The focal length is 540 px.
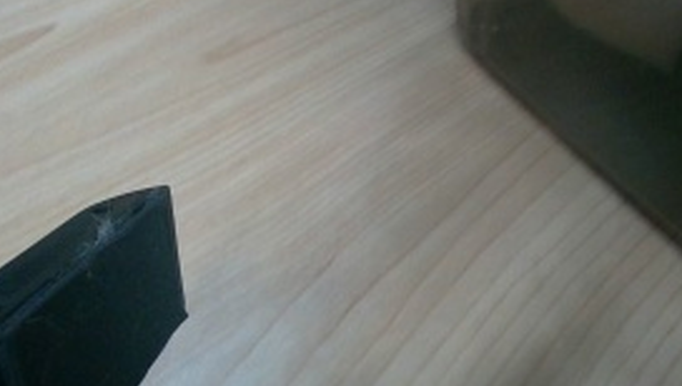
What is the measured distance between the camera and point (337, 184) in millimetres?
167

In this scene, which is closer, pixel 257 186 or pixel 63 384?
pixel 63 384

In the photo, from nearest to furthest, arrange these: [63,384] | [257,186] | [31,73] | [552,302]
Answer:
1. [63,384]
2. [552,302]
3. [257,186]
4. [31,73]

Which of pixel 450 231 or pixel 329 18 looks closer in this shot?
pixel 450 231

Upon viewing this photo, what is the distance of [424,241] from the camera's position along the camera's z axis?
0.155 meters

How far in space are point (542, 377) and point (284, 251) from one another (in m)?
0.076

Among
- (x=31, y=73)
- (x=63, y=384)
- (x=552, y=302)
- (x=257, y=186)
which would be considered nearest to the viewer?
(x=63, y=384)

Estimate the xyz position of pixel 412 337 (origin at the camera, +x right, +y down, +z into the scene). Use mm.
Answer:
(19, 38, 140)

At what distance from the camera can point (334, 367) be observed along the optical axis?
0.452ft

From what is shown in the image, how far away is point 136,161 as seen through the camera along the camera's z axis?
0.177 meters

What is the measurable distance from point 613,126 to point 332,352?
0.328 ft

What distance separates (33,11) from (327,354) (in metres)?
0.178

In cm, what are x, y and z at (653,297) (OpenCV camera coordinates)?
(8.5, 2.9, 14.1)

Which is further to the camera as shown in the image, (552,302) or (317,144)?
(317,144)

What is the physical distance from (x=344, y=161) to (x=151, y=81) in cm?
7.6

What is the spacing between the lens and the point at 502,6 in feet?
0.544

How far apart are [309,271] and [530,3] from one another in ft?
0.331

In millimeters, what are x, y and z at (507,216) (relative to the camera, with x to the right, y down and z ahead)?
(50, 7, 157)

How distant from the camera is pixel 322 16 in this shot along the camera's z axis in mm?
209

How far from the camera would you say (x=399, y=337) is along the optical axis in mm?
141

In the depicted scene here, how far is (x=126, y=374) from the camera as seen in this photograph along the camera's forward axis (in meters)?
0.078

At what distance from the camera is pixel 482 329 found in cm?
14.0
